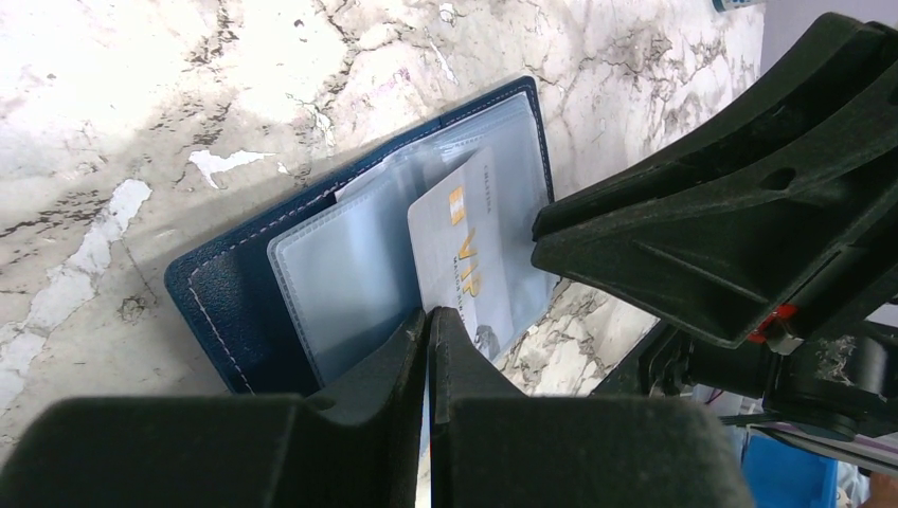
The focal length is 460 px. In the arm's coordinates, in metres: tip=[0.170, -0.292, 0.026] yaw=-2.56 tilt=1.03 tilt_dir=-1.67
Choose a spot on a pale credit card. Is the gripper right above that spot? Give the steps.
Pale credit card: pixel (453, 216)
Where the gripper would land: (392, 306)
Gap right in the image ≈ 0.013 m
Gap up in the image ≈ 0.032 m
Image right, in the arm's axes = (cos(yaw), sin(yaw)) = (cos(-2.56), sin(-2.56)) = (-0.836, -0.549)
Image up, in the arm's axes = (-sin(yaw), cos(yaw)) = (0.549, -0.836)
Move = gap right * image right + gap up * image up = 0.013 * (-0.836, -0.549) + 0.032 * (0.549, -0.836) = (0.007, -0.034) m
Target = tip + move = (0.170, -0.292) + (0.007, -0.034) = (0.177, -0.326) m
Length of the move = sqrt(0.007^2 + (-0.034)^2) = 0.035 m
Lined up (within 0.02 m)? 0.035 >= 0.02, so no
